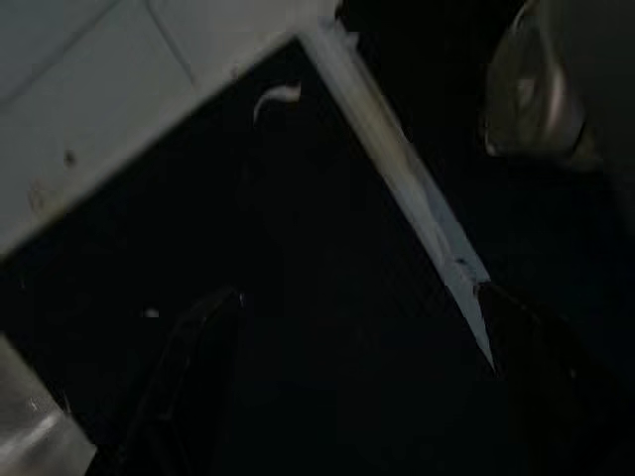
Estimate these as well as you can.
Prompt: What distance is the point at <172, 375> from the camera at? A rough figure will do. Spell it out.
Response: Seven centimetres

